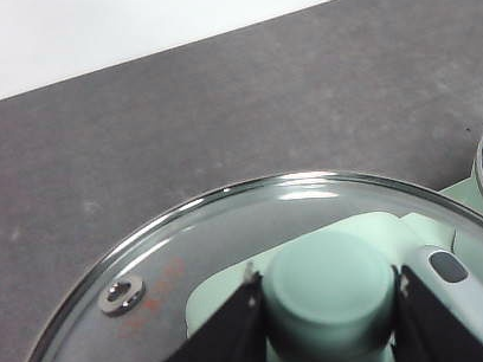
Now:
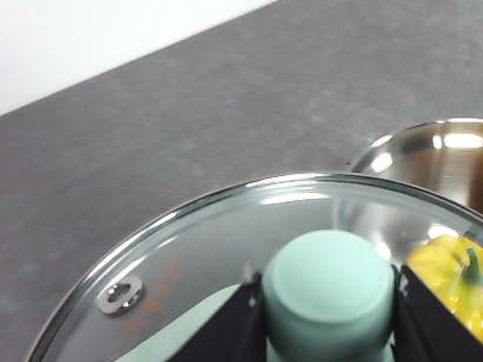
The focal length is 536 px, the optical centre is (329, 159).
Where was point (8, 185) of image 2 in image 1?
[180, 106]
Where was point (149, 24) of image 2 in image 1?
out of view
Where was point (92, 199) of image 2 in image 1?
[247, 127]
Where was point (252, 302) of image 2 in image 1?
on the gripper
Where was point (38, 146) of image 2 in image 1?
[203, 77]
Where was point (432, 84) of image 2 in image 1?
out of view
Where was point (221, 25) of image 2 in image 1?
out of view
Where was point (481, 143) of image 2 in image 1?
out of view
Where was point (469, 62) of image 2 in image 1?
out of view
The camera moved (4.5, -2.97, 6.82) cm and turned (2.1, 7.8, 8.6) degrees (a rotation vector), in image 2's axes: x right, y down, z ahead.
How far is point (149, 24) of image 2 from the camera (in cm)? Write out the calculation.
Match in image 1: out of view, so can't triangulate
Estimated depth ≈ 61.7 cm
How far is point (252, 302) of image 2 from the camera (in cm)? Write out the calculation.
Match in image 1: it moves with the camera, so can't triangulate
Estimated depth ≈ 10.4 cm
